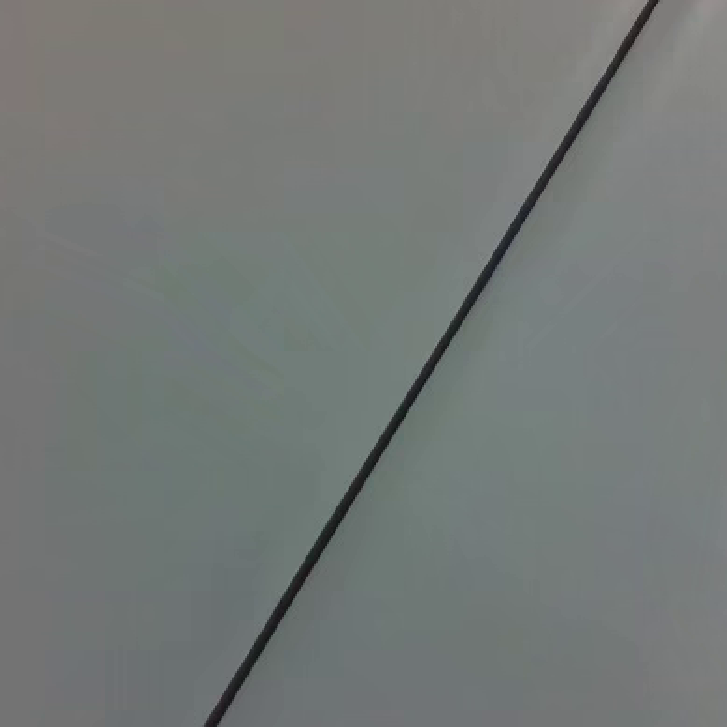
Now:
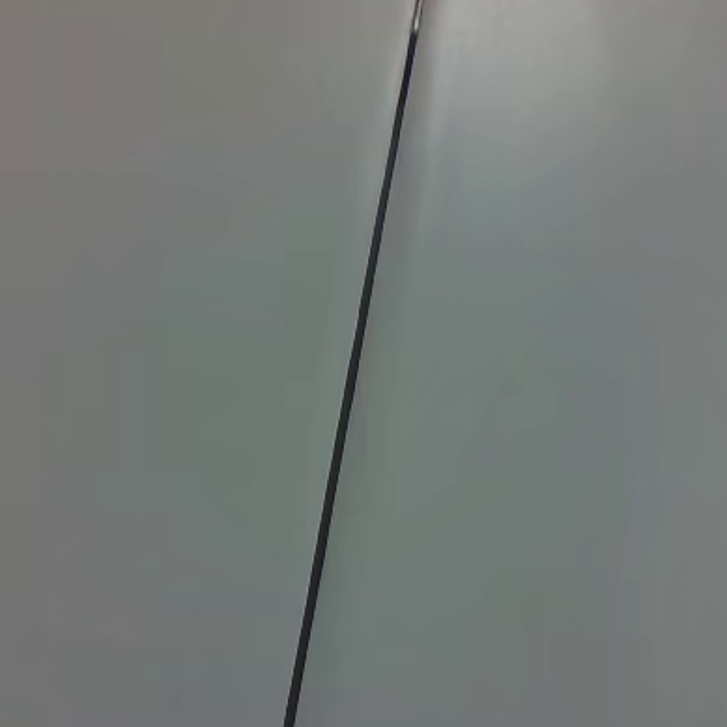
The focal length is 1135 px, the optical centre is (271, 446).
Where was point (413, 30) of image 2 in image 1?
out of view
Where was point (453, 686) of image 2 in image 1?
[568, 442]
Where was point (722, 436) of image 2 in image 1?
out of view
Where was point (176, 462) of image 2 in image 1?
[384, 124]
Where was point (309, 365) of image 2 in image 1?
[550, 80]
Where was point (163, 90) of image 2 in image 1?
out of view
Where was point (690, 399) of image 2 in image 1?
out of view
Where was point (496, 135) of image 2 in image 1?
out of view
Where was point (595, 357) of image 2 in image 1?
out of view
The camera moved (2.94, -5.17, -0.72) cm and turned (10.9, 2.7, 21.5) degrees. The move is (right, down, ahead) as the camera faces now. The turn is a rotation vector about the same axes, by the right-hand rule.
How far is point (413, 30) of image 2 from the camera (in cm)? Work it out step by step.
Same point in image 1: out of view, so can't triangulate
Depth by eye: about 63.8 cm
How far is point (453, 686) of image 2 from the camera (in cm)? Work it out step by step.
Same point in image 1: (568, 442)
Lens distortion: small
Without the rotation = (568, 442) rotated by (-10.9, -2.7, -21.5) degrees = (533, 555)
Shift in y = 555 - 686 = -131 px
Pixels from centre = 555 - 446 = 109 px
Depth = (focal length * move down - pixels from centre * move ahead) / shift = (1135 * (-5.17) - 109 * (-0.72)) / (-131) = (-5867.95 - (-78.48)) / (-131) = -5789.47 / (-131) = 44.2 cm
